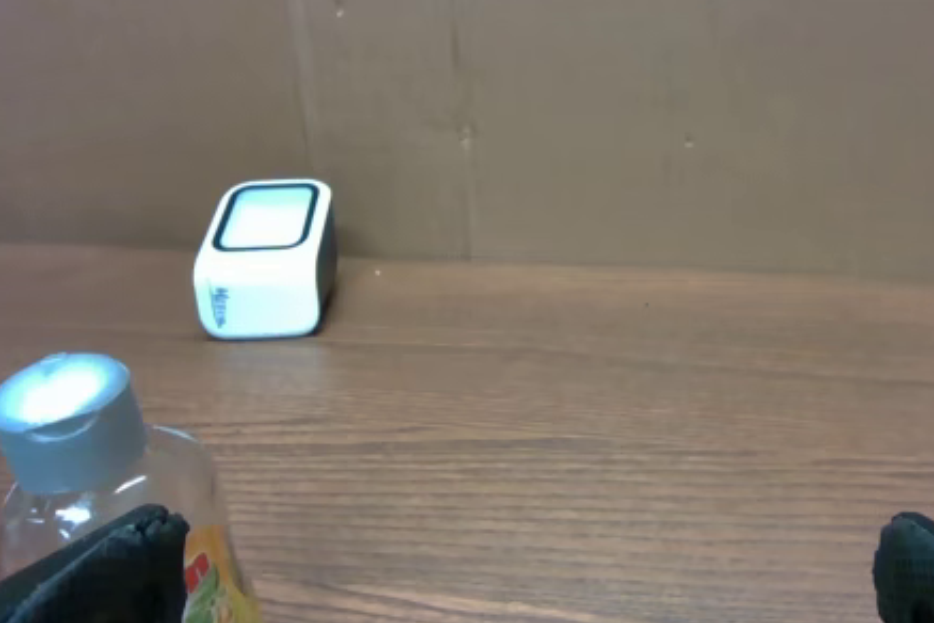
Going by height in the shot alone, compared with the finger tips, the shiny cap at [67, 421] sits higher.
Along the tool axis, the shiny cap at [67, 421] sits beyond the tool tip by 2.8in.
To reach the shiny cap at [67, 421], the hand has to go left.
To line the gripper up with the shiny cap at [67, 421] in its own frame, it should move 4.8in to the left and 1.2in down.
